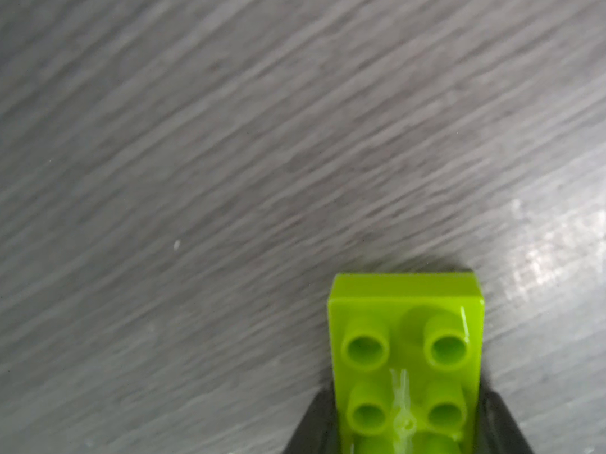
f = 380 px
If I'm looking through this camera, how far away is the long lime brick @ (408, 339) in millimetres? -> 74 millimeters
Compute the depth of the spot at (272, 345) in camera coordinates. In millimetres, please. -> 95 millimeters
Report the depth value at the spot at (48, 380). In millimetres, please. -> 113 millimeters
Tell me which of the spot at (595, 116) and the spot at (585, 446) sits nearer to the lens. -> the spot at (595, 116)
